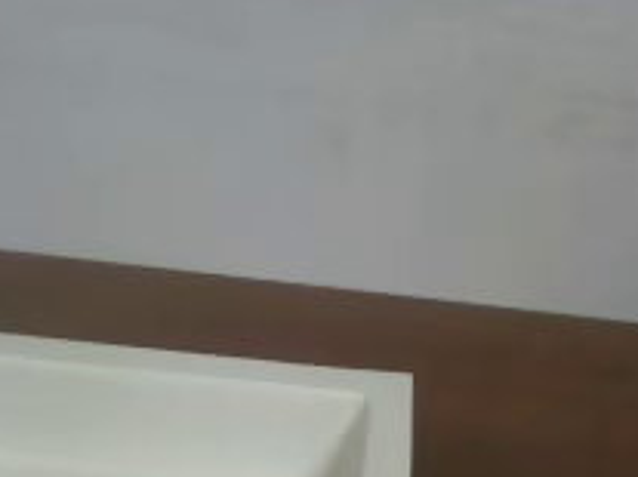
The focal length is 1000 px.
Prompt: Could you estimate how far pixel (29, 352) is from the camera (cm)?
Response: 43.2 centimetres

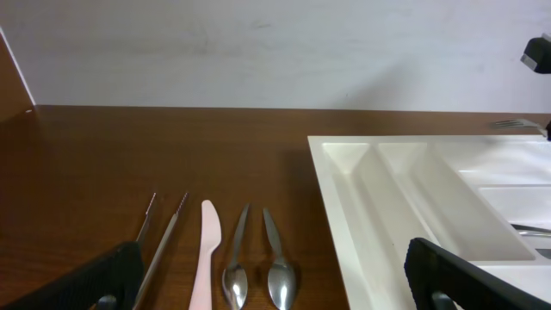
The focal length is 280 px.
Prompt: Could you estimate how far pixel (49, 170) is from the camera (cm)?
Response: 41.4 centimetres

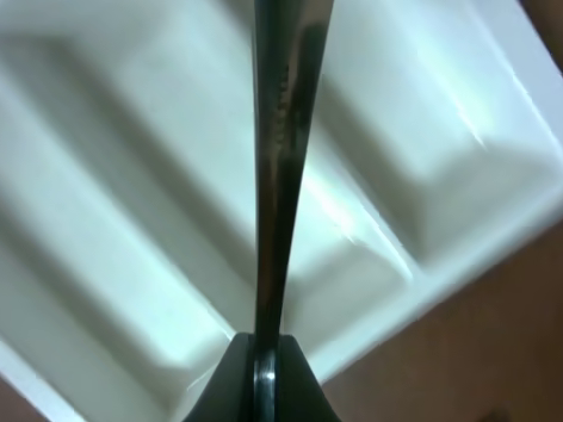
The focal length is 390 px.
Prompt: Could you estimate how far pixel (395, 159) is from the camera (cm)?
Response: 25.3 centimetres

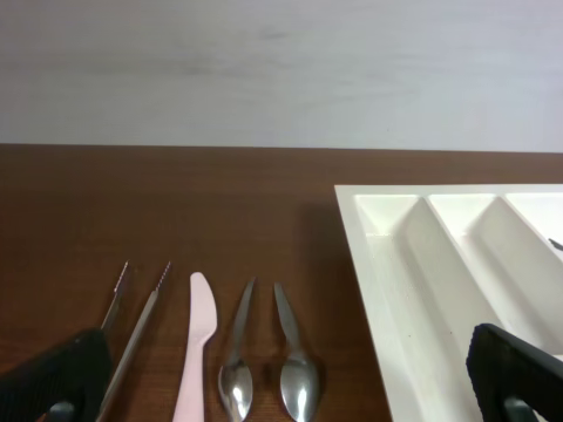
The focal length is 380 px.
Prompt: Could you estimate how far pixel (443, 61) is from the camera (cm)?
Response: 54.5 centimetres

